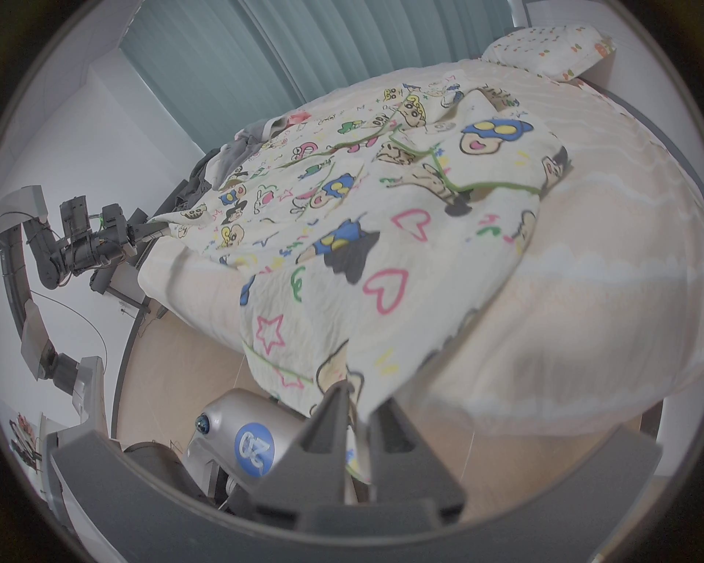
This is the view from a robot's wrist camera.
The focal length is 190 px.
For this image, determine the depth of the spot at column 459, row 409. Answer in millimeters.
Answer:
roughly 72 mm
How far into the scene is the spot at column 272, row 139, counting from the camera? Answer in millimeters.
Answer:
roughly 431 mm
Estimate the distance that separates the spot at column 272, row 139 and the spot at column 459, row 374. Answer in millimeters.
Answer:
roughly 629 mm
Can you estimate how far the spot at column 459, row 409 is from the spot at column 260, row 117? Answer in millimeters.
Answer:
roughly 2269 mm
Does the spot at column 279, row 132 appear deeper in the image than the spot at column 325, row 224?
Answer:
yes
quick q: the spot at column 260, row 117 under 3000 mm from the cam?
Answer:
yes
